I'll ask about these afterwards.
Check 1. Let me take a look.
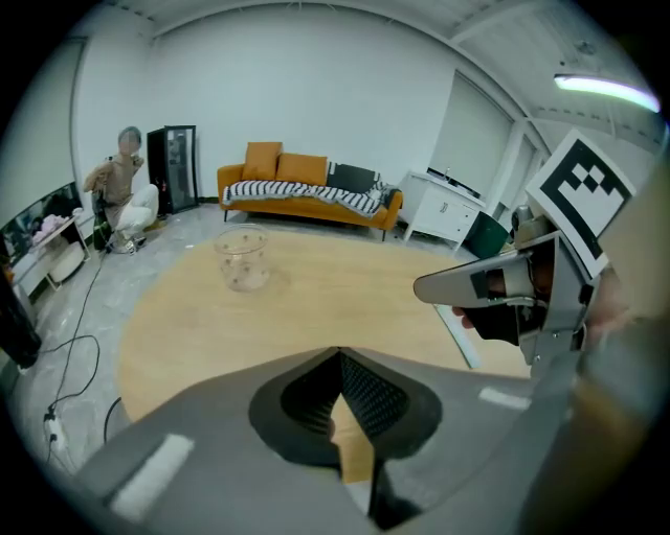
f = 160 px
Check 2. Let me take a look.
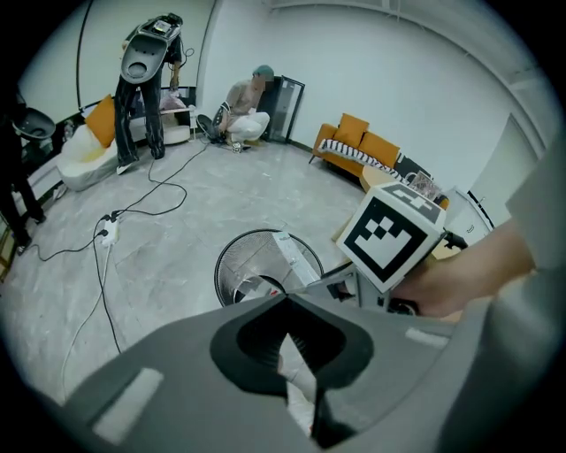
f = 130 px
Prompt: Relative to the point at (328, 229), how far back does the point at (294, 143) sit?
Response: 1.337 m

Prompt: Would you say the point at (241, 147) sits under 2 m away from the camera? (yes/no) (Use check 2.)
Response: yes

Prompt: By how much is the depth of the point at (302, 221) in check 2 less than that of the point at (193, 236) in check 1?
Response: 0.266 m

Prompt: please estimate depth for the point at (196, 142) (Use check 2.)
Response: 1.352 m

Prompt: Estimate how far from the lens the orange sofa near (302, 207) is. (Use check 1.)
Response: 1.295 m

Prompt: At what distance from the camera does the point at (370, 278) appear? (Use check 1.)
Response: 0.345 m

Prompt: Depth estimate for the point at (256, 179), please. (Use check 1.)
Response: 1.369 m

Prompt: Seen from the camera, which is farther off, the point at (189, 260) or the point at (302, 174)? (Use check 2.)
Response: the point at (302, 174)

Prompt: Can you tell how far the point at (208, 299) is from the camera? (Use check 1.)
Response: 0.215 m

